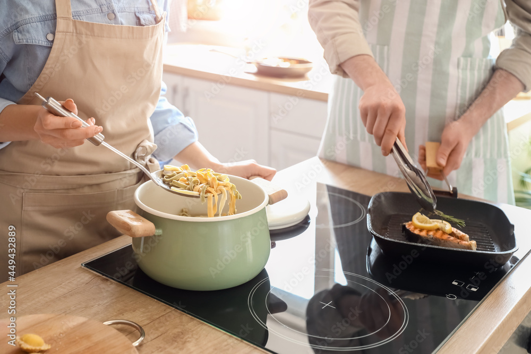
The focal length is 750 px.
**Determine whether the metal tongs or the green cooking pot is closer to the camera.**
the green cooking pot

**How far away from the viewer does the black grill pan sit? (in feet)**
about 4.9 ft

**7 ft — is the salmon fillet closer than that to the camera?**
yes

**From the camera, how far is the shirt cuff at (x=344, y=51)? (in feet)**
about 5.5 ft

